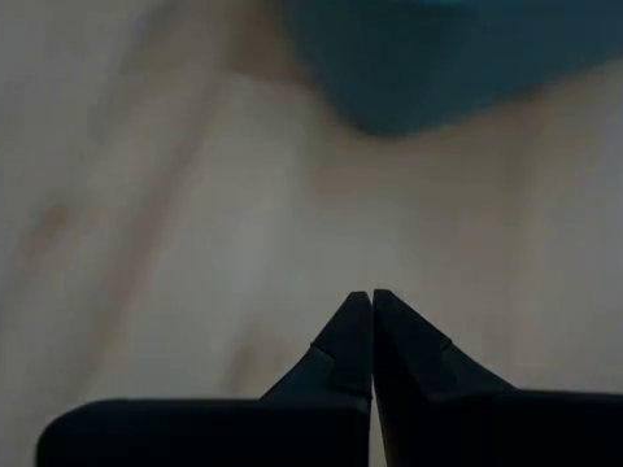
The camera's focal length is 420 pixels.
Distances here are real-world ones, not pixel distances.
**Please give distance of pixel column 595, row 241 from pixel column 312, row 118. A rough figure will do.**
Looks like 12 centimetres.

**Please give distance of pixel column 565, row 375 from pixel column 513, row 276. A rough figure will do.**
Looks like 4 centimetres.

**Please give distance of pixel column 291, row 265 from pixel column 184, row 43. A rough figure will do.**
Looks like 12 centimetres.

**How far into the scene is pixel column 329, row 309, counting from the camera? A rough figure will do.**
Maybe 15 centimetres.

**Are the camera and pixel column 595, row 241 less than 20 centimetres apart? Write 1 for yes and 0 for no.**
1

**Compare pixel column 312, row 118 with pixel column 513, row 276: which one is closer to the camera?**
Pixel column 513, row 276, it seems.

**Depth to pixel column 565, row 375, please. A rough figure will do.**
Pixel column 565, row 375 sits about 14 centimetres away.

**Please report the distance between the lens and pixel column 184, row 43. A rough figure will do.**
It's about 20 centimetres away.

